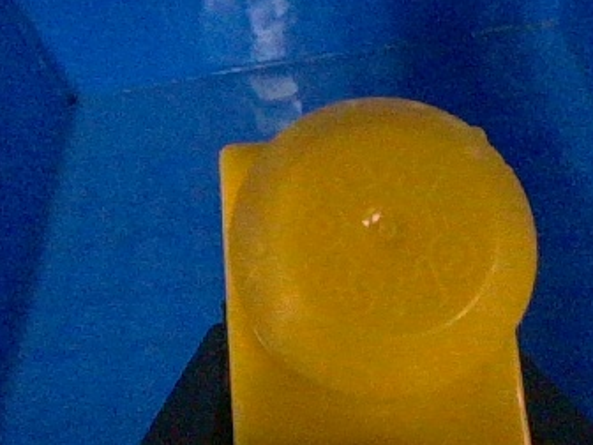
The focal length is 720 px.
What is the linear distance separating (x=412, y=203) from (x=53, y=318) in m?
0.32

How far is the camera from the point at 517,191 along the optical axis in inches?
2.82

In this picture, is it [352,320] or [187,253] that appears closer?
[352,320]

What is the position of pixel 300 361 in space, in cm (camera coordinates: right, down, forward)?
(0.0, 1.4, 7.1)

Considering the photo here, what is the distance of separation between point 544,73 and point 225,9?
0.599ft

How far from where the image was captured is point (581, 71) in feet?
1.27

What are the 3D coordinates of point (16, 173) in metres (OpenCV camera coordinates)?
(-0.148, -0.026, 0.375)

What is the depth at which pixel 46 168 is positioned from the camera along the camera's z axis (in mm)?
403

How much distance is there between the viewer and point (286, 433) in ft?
0.23

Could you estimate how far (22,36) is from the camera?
1.303ft

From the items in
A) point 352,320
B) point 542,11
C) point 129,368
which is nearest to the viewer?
point 352,320

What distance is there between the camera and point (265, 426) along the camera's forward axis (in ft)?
0.23

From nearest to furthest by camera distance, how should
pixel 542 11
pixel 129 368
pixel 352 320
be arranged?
1. pixel 352 320
2. pixel 129 368
3. pixel 542 11

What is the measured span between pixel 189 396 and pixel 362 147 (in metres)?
0.03

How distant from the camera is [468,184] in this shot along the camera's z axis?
69 mm

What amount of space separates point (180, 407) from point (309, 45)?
14.64 inches

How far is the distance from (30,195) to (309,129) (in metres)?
0.34

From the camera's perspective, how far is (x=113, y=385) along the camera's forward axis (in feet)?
1.08

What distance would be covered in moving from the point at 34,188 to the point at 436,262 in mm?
357

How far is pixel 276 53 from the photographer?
42.9 centimetres

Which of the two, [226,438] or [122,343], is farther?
[122,343]

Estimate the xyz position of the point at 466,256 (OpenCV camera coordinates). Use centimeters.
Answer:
(1.6, 0.3, 6.9)

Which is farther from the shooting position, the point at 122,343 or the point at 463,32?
the point at 463,32
